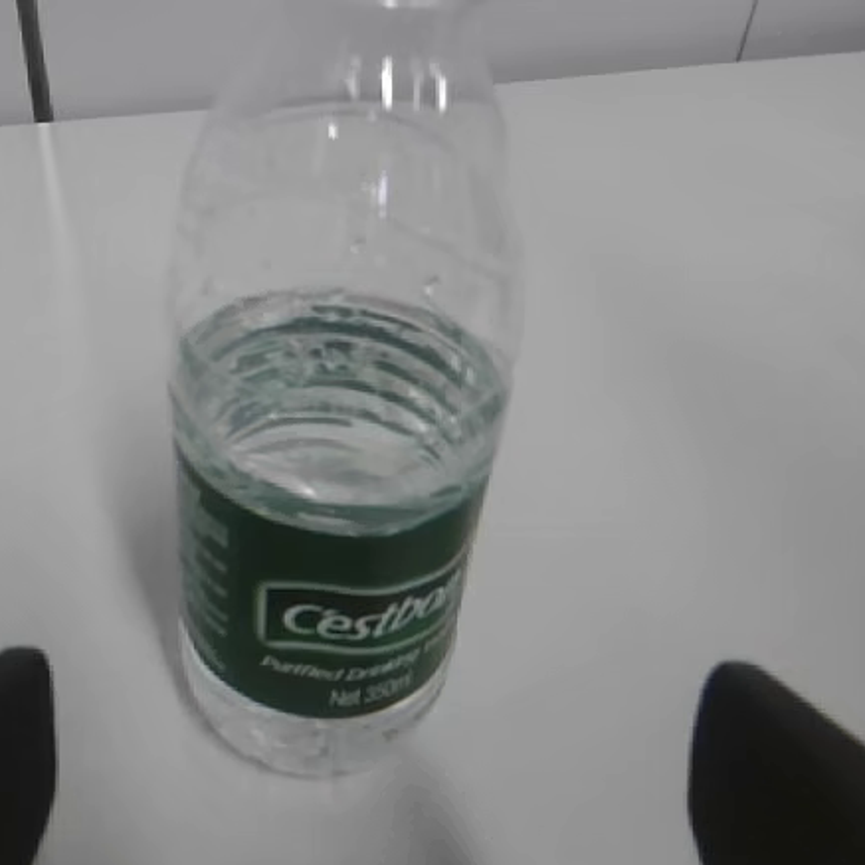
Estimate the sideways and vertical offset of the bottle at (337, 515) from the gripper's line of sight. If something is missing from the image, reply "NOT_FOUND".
0.007 metres left and 0.008 metres up.

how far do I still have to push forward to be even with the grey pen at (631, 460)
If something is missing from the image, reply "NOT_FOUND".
NOT_FOUND

